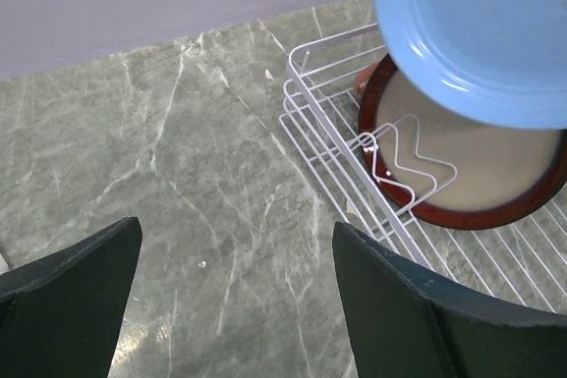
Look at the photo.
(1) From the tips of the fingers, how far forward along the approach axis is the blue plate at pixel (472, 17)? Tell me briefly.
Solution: Close to 17.7 centimeters.
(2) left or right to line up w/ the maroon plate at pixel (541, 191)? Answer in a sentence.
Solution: The answer is right.
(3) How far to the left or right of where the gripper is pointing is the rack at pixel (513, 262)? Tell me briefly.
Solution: About 31.4 centimeters right.
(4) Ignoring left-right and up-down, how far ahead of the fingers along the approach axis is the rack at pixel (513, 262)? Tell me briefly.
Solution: Roughly 13.8 centimeters.
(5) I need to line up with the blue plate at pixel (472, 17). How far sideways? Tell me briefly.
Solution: Just about 15.6 centimeters right.
